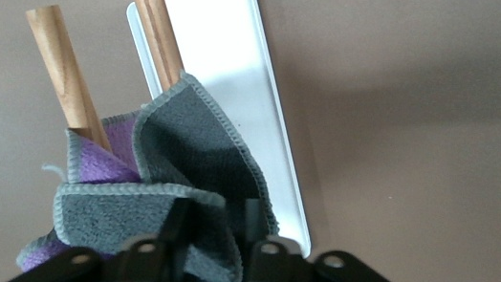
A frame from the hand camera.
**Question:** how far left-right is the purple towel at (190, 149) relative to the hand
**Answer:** Left: 1.4 centimeters

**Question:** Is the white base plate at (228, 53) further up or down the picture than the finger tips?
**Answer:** Up

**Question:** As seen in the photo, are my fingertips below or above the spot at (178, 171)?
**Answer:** Below

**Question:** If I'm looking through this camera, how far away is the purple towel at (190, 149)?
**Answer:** 18.1 centimeters

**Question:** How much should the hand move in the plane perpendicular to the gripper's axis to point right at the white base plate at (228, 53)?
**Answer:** Right: 0.2 centimeters / up: 8.3 centimeters

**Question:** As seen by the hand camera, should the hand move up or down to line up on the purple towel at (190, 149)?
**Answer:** Up

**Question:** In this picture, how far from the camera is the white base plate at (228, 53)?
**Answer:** 28.3 centimeters

